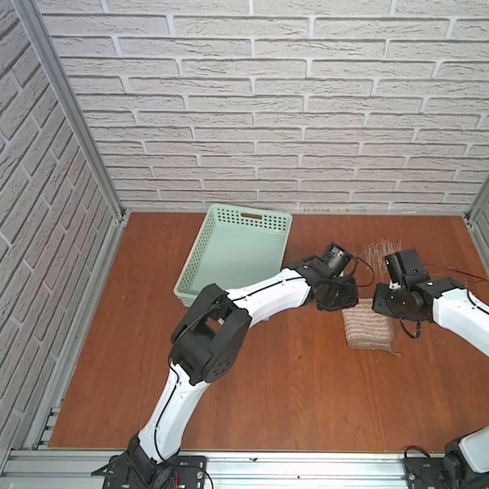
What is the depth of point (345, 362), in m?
0.919
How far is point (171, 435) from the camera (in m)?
0.627
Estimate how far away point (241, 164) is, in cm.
112.8
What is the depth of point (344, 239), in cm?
117.2
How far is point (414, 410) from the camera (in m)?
0.848
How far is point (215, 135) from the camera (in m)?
1.052
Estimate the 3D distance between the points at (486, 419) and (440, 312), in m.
0.401
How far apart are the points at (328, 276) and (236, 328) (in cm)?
28.6
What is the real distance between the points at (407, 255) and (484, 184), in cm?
63.5
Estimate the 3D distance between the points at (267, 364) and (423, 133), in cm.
75.8
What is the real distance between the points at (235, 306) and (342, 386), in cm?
45.1
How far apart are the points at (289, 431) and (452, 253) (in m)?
0.708
